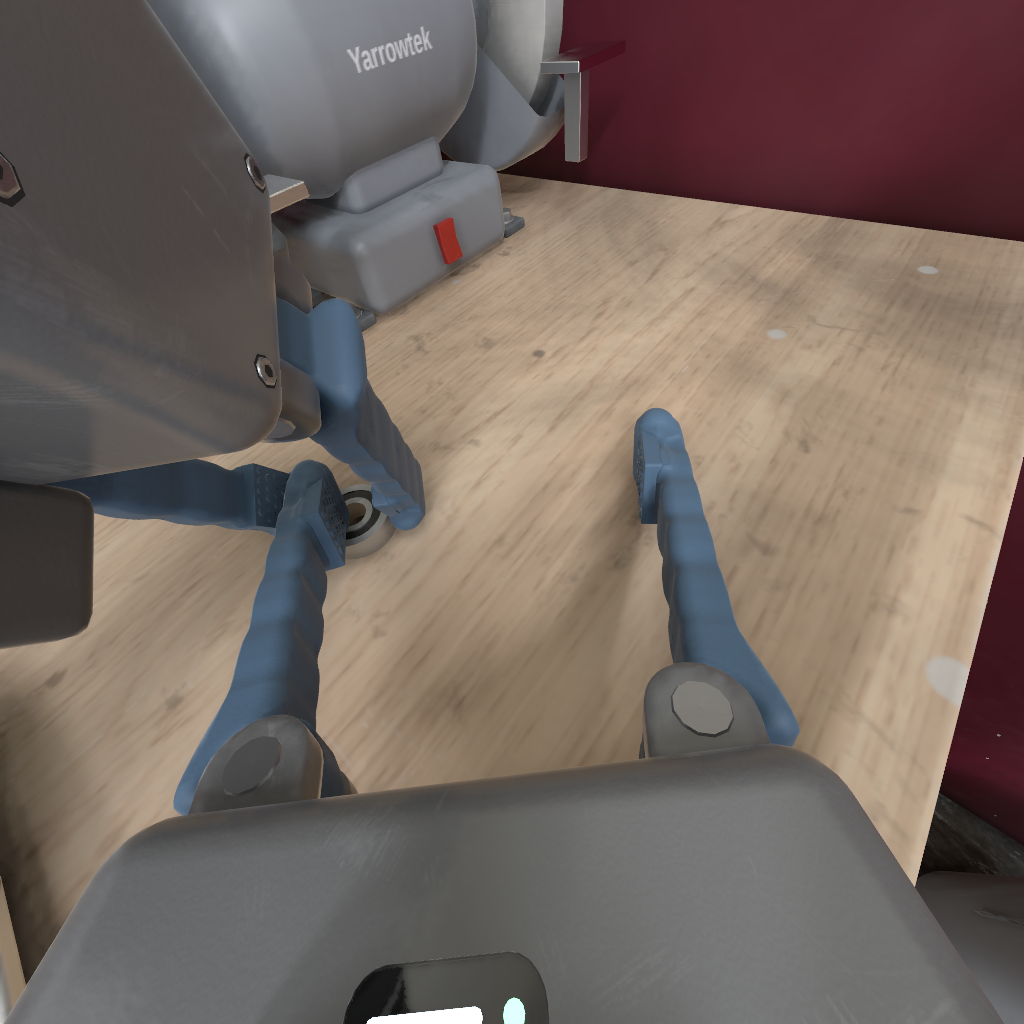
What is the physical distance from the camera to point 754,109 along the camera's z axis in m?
0.32

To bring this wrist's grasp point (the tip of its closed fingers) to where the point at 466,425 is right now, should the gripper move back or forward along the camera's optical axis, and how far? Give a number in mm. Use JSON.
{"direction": "forward", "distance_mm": 52}

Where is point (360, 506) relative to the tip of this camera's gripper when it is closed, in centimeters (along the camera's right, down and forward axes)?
(-6.0, 1.7, 1.7)

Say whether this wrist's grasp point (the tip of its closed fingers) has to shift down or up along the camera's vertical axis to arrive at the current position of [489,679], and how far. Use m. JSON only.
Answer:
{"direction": "down", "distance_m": 0.080}

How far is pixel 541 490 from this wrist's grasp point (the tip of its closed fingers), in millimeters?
33

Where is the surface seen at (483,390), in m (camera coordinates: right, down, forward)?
(-0.017, -0.073, 0.243)

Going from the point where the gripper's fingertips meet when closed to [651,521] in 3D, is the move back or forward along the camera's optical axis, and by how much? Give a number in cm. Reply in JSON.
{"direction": "back", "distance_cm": 2.8}

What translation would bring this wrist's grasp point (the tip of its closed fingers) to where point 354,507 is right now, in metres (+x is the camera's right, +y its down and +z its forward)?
(-0.063, 0.017, 0.017)

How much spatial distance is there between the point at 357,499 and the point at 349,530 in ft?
0.06

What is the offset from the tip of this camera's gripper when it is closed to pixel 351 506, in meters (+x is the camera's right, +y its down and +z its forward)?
(-0.064, 0.017, 0.016)

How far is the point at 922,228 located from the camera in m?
0.30

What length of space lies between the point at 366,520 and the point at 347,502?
0.02m

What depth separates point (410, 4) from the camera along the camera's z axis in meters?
0.23

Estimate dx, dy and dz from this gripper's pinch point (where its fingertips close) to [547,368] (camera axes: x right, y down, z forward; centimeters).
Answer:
(3.3, -6.8, 7.3)

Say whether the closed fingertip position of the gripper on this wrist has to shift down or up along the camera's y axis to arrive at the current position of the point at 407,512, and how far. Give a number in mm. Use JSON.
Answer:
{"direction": "down", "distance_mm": 20}

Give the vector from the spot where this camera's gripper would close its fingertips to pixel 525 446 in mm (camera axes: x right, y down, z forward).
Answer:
(18, -15, 37)

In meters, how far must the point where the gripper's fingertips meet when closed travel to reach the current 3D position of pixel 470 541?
0.03

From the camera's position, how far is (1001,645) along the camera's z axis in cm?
48.9

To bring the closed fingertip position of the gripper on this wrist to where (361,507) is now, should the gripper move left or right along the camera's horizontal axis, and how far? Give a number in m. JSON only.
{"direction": "left", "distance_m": 0.060}
